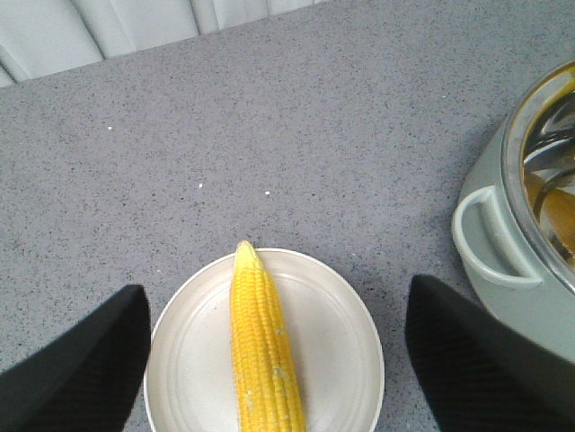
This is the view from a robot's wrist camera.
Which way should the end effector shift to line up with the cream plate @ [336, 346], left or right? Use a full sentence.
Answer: The cream plate @ [336, 346] is positioned to the gripper's right.
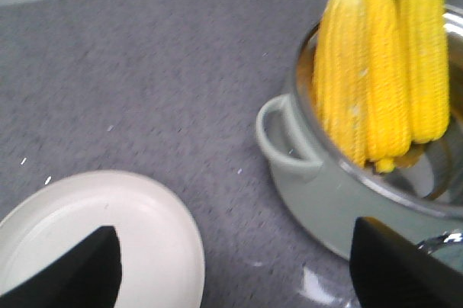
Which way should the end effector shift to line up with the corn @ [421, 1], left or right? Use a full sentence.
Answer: The corn @ [421, 1] is positioned to the gripper's right.
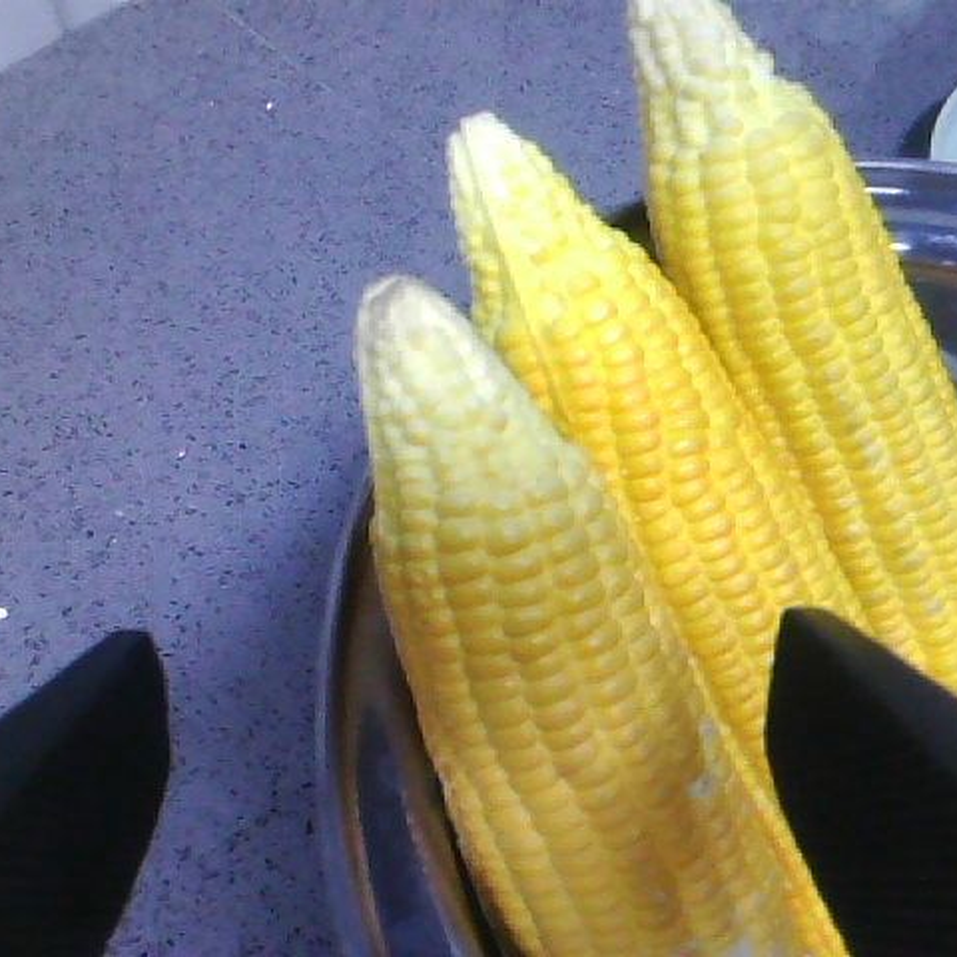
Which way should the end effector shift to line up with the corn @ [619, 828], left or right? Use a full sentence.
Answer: The corn @ [619, 828] is positioned to the gripper's right.
